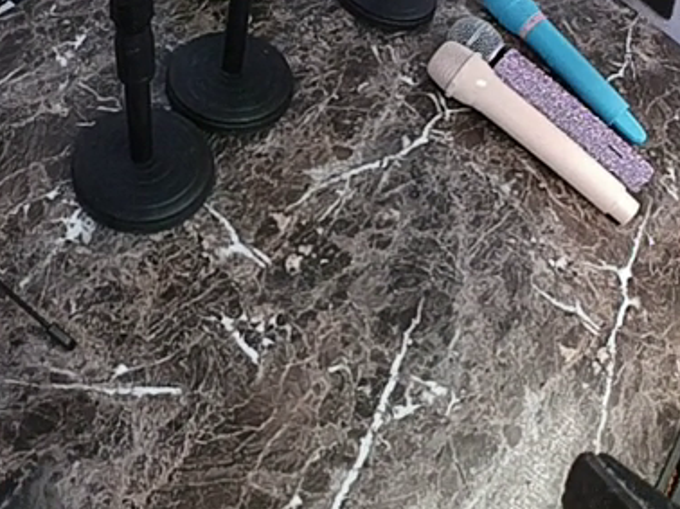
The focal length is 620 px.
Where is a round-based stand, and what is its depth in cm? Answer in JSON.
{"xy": [148, 196], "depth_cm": 43.2}
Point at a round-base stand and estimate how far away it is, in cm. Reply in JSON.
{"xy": [393, 8], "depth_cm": 60.3}
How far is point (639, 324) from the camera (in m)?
0.459
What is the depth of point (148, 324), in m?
0.396
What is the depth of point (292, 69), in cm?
55.0
